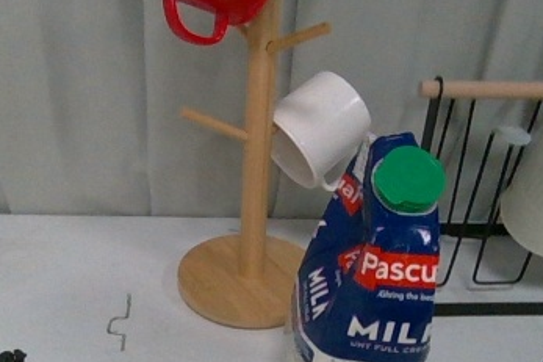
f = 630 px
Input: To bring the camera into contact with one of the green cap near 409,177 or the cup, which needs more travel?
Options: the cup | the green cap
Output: the cup
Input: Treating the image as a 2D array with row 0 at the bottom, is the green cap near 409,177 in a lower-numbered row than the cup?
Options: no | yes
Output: yes
